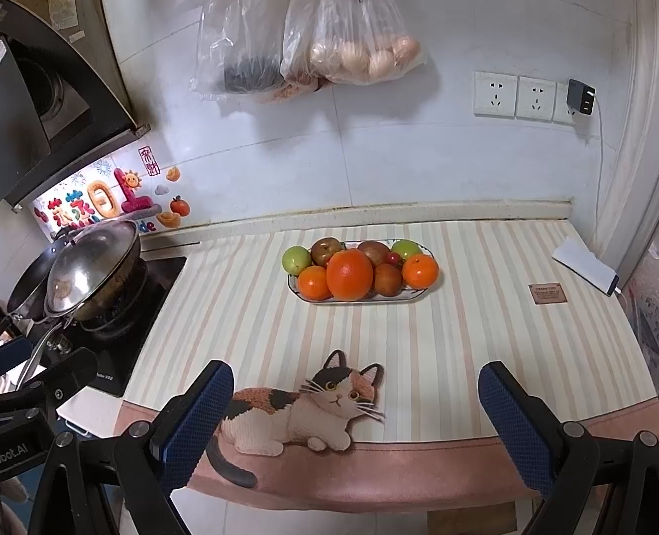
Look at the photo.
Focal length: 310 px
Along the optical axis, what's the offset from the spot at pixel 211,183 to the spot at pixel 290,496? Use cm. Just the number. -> -34.8
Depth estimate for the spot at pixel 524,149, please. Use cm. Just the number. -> 52.1
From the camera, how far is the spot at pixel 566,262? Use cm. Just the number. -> 49.8
